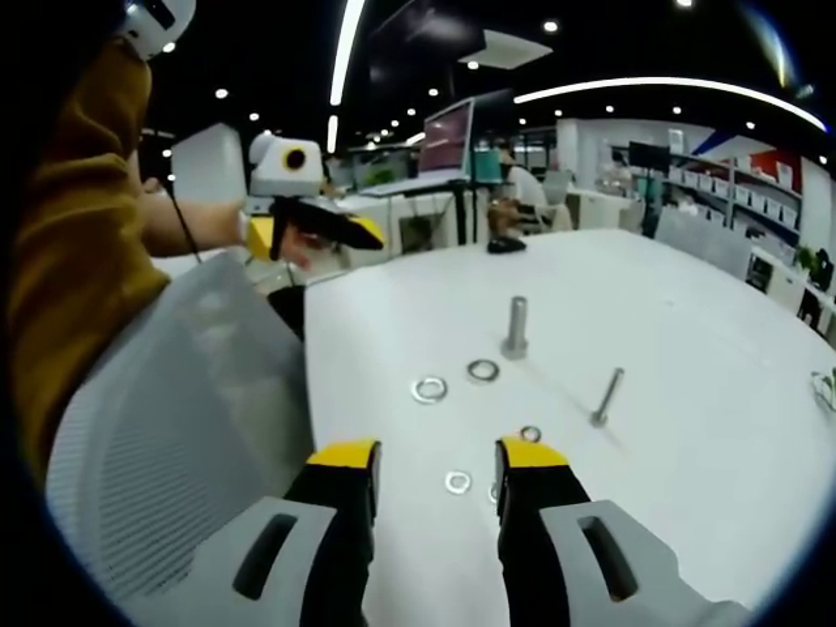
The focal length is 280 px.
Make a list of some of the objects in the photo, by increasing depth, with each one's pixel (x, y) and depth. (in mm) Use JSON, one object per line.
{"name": "silver metal washer", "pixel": [457, 482], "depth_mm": 176}
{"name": "silver metal bolt", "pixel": [600, 418], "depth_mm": 197}
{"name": "silver metal washer", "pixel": [532, 434], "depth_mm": 205}
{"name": "silver metal washer", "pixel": [430, 389], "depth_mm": 264}
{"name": "silver metal washer", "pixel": [482, 370], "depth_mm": 282}
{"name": "silver metal bolt", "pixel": [515, 346], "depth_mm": 289}
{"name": "computer monitor", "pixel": [446, 144], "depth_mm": 738}
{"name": "white office chair", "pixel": [555, 183], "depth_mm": 2313}

